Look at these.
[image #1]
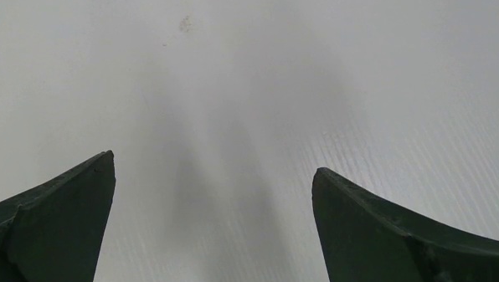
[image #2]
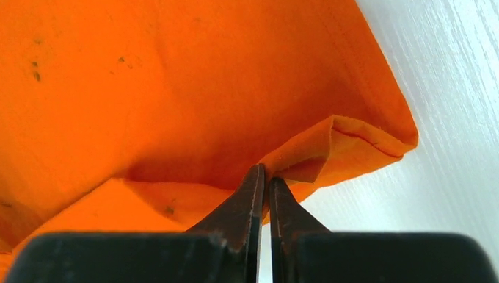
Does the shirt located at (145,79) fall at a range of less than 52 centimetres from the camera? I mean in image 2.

yes

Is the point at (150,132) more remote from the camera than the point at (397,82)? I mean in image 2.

yes

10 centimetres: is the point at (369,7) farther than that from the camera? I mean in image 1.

yes

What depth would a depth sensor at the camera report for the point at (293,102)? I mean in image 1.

about 25.1 centimetres

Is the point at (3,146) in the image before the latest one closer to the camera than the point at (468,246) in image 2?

no

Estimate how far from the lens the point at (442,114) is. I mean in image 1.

about 24.7 centimetres

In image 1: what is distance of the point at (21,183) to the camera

about 24.7 centimetres

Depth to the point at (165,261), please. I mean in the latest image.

about 3.4 centimetres

